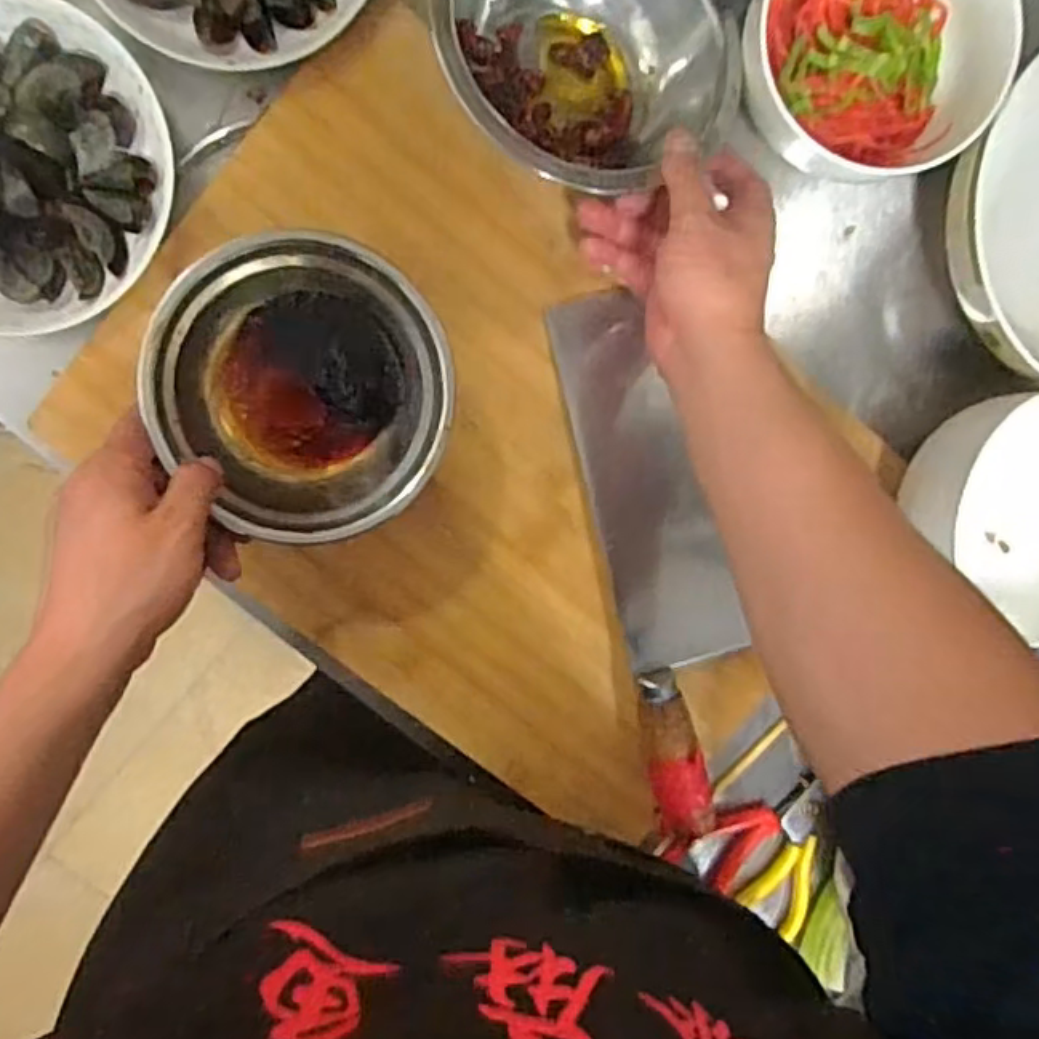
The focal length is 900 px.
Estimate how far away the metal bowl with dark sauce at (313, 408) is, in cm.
46.2
